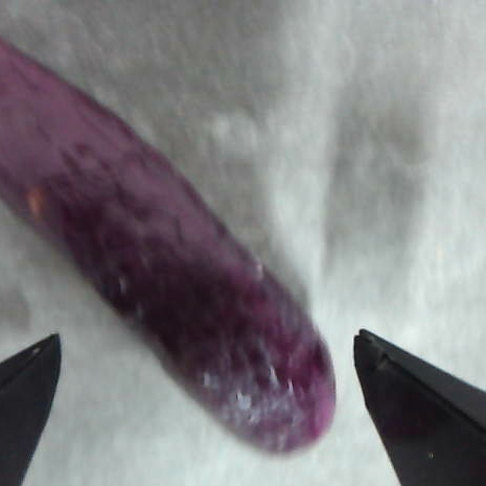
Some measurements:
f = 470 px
Which way is the eggplant @ column 63, row 161, left or right of the gripper jaws?
A: right
B: left
-> B
